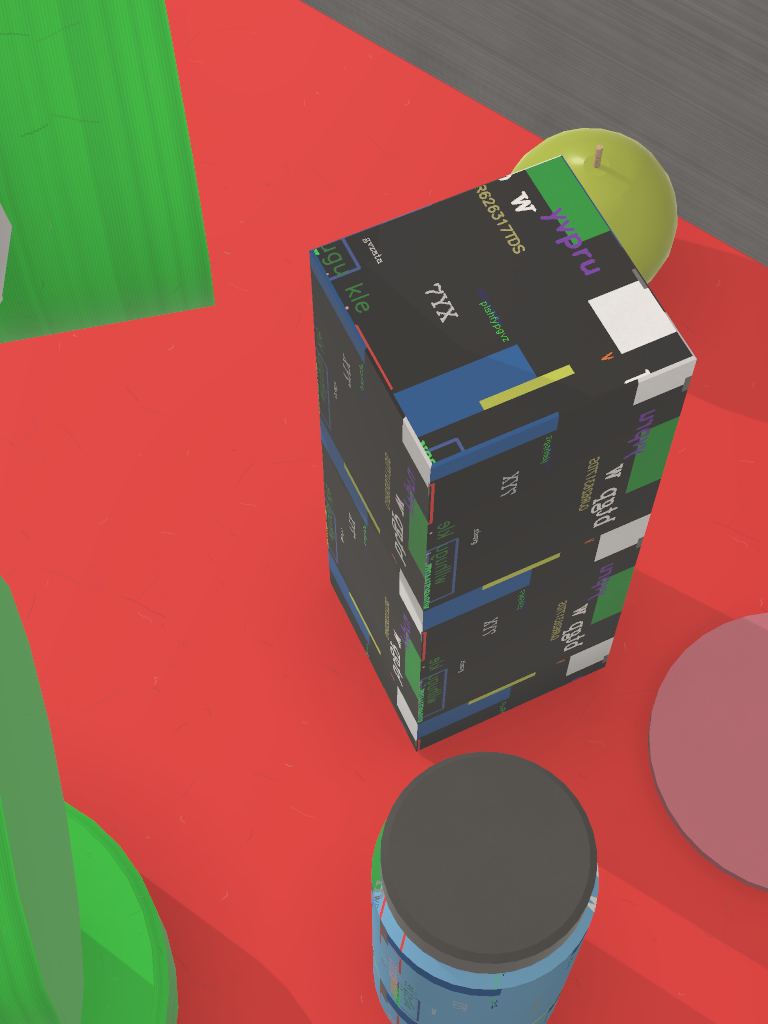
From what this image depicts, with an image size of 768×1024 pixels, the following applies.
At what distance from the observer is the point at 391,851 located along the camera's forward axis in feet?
1.422

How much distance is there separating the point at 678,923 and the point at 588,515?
160mm

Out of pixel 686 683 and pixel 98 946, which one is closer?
pixel 98 946

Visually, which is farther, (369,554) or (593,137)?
(593,137)

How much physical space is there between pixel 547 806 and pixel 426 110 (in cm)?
37.0

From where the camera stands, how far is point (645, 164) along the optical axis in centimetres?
63.0

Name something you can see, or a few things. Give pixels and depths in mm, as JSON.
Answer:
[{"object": "jar", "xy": [480, 893], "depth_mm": 428}]

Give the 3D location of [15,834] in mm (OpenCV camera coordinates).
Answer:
(-74, 65, 343)

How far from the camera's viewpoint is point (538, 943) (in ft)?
1.387

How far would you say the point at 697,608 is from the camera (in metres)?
0.609

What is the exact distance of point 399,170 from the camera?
0.701 m

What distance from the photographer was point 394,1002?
1.656 feet

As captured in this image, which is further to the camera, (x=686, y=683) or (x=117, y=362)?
(x=117, y=362)

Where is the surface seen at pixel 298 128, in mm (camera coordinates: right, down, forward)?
(-36, -160, 712)

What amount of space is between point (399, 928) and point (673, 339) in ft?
0.546

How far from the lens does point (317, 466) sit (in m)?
0.636

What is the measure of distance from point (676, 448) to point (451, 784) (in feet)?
0.781

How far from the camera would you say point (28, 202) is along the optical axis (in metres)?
0.307
